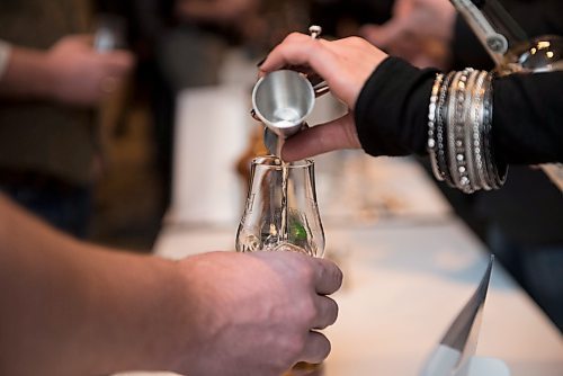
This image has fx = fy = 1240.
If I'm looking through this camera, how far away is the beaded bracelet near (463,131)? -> Roughly 28.2 in.
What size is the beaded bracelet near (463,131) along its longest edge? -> About 2.8 in.
